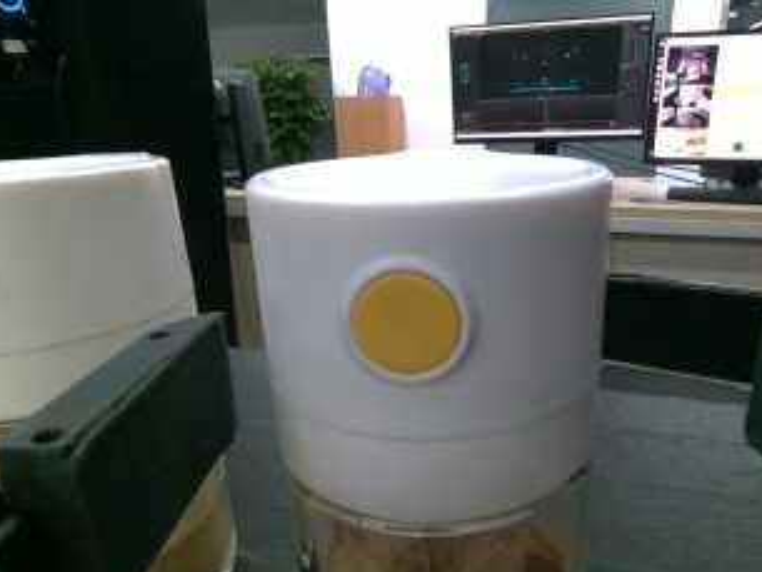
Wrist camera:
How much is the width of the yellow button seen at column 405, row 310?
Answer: 1.4 cm
